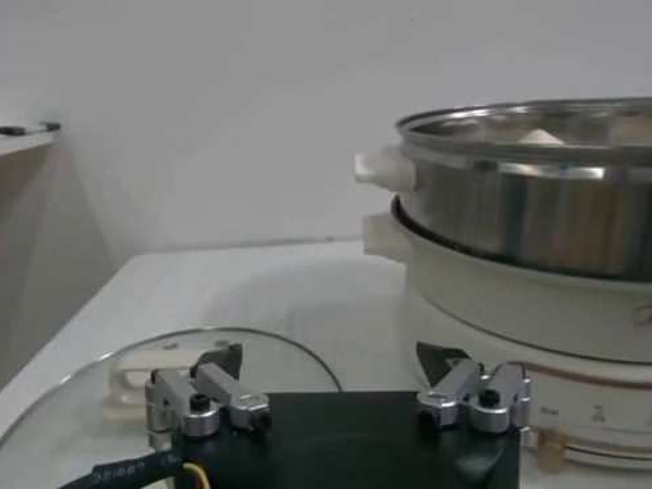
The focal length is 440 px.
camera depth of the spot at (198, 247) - 73.2 cm.
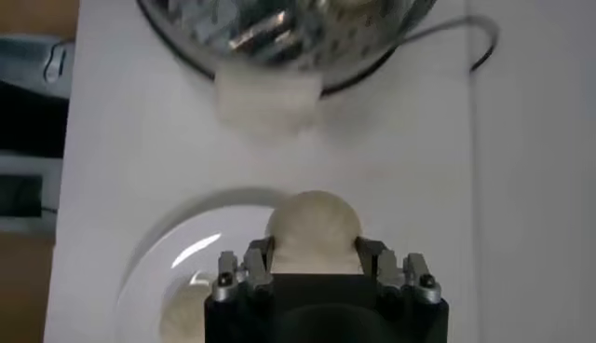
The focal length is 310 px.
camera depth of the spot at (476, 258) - 49.9 cm.
